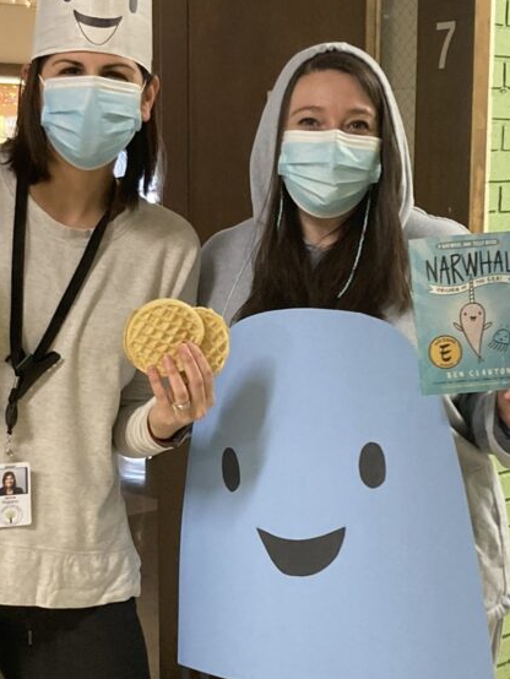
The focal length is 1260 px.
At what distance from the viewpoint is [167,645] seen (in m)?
3.60

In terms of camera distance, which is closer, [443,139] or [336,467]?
[336,467]

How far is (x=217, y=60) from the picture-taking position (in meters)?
3.20

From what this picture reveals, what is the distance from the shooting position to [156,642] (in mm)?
3965

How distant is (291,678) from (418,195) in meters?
1.25

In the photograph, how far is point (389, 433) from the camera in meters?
1.78

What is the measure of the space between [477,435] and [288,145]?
502mm

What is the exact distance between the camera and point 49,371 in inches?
68.7

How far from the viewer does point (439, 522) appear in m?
1.77

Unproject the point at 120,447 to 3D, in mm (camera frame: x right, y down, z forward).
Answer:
(-196, 158, 1825)

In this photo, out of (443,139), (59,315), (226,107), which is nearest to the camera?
(59,315)

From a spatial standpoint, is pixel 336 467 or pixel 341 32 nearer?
pixel 336 467

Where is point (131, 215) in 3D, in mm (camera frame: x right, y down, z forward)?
(-181, -182, 1848)

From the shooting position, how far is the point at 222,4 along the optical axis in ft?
10.4

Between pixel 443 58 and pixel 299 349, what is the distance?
1.01 m

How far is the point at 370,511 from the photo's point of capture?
176cm

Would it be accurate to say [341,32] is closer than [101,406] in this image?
No

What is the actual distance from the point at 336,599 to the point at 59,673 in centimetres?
42

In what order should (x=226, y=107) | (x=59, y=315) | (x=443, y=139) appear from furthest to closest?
(x=226, y=107)
(x=443, y=139)
(x=59, y=315)

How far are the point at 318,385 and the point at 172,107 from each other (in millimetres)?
1770

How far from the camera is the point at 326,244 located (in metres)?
1.91

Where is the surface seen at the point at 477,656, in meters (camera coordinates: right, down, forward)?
(0.31, 0.45, 1.77)

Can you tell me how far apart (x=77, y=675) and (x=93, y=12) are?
0.94 metres
